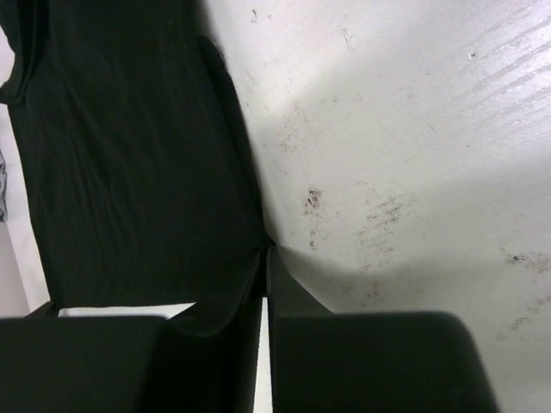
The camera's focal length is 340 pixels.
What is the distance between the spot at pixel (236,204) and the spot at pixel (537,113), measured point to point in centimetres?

11.6 centimeters

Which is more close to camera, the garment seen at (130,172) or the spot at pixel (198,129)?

the spot at pixel (198,129)

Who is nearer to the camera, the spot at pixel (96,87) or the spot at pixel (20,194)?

the spot at pixel (96,87)

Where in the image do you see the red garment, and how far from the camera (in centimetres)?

no red garment visible

